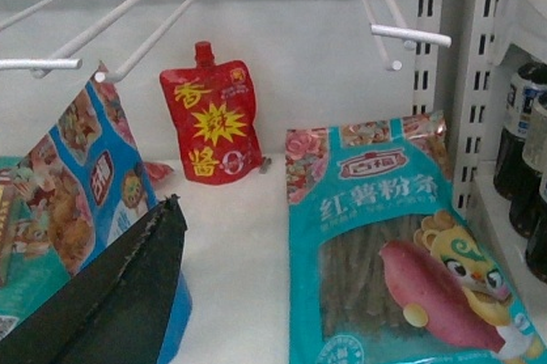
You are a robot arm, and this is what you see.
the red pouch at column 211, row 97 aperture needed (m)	0.095
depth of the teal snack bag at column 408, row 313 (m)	0.416
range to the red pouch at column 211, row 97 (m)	0.590
